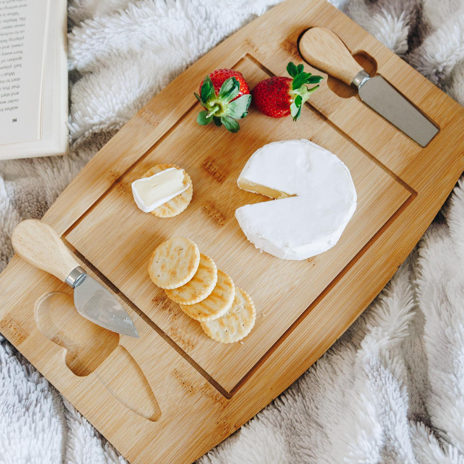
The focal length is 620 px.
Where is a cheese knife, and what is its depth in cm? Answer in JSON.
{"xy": [366, 85], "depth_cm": 53.7}
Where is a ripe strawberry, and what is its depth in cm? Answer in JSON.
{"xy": [285, 93], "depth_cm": 50.4}
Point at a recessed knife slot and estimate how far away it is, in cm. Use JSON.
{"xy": [96, 353], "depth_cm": 51.4}
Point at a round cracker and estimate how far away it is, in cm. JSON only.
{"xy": [213, 301], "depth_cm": 49.7}
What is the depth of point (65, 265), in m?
0.497
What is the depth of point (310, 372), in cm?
51.6
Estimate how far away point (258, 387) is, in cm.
50.4
